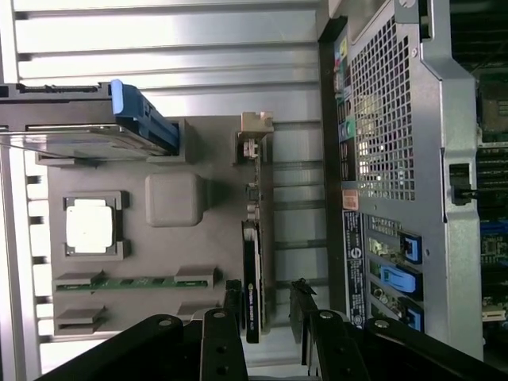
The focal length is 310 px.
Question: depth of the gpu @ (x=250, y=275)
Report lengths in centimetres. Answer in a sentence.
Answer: The distance between the lens and the gpu @ (x=250, y=275) is 23.3 centimetres.

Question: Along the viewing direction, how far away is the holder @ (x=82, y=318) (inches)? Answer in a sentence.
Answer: From the lens, the holder @ (x=82, y=318) is about 11.0 inches away.

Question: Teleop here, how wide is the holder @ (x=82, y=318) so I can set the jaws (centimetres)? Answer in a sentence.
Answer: Side to side, the width of the holder @ (x=82, y=318) is about 2.5 centimetres.

